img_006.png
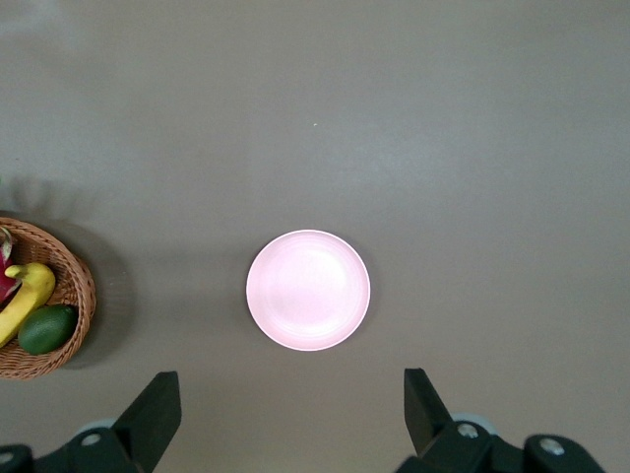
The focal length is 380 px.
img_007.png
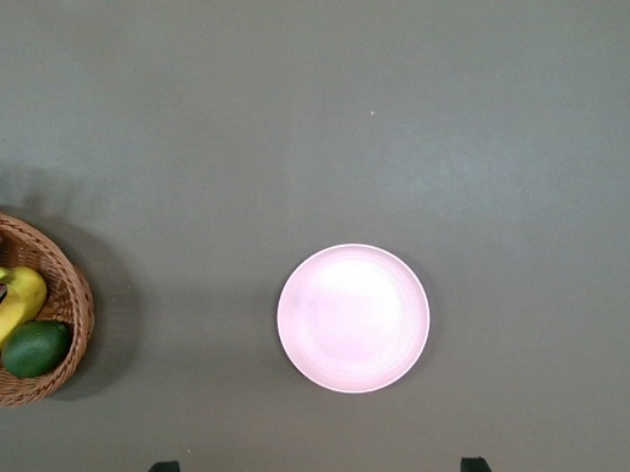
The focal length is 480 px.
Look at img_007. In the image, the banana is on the left.
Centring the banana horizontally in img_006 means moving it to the right.
